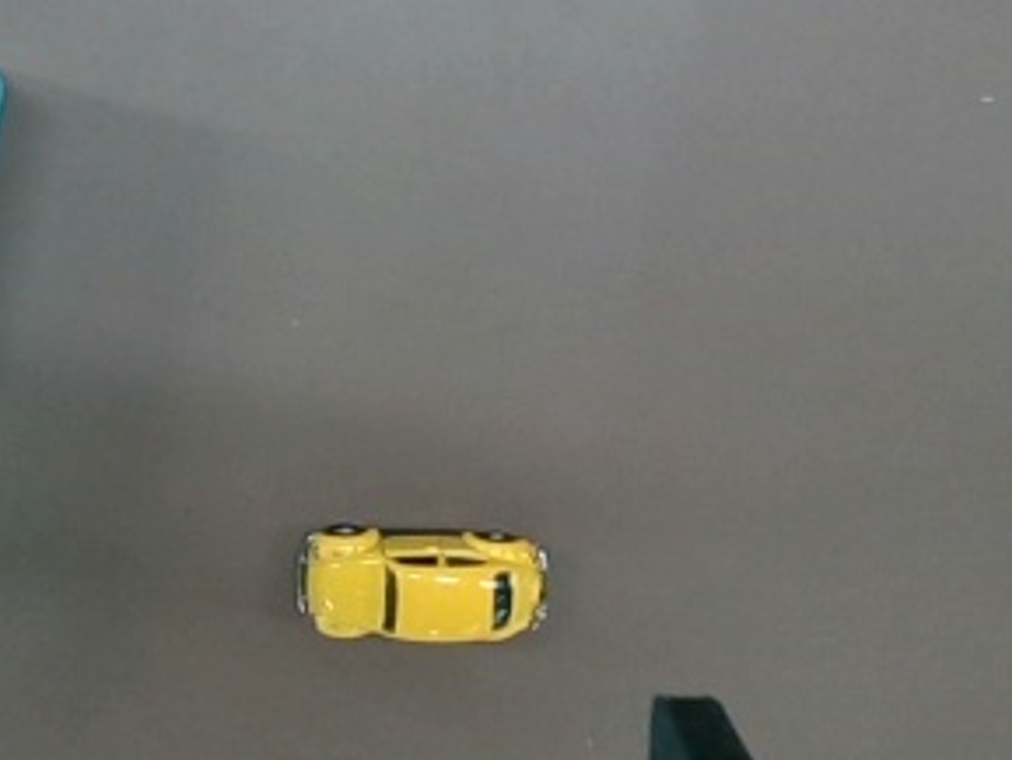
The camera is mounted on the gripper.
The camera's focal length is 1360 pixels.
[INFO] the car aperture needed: 4.6 cm
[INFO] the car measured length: 10.7 cm
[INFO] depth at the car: 57.4 cm
